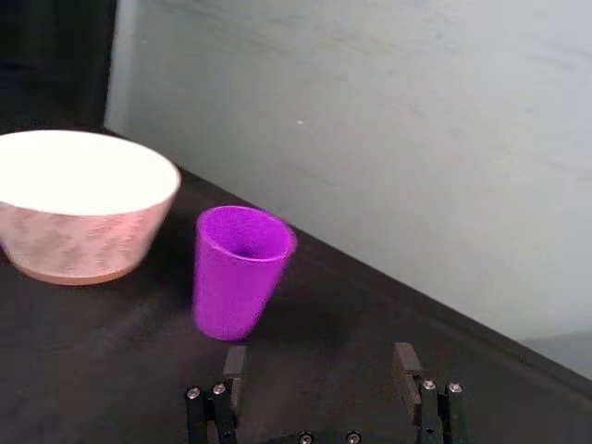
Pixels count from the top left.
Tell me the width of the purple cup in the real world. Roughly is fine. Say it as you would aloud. Six centimetres.
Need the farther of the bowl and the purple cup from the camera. The bowl.
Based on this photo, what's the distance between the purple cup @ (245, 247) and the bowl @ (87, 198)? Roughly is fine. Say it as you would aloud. Sixteen centimetres.
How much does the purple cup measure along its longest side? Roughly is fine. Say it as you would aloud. Ten centimetres.
